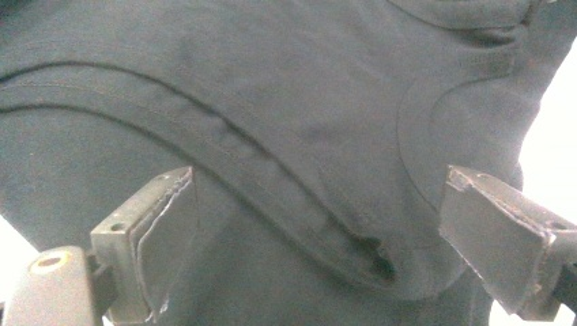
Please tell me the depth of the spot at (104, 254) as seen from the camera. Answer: 6.3 cm
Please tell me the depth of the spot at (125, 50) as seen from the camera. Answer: 17.3 cm
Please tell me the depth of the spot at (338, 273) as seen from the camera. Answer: 11.5 cm
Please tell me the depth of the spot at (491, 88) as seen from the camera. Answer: 18.9 cm
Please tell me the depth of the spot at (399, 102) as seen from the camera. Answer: 17.5 cm
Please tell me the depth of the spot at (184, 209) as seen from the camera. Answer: 8.6 cm
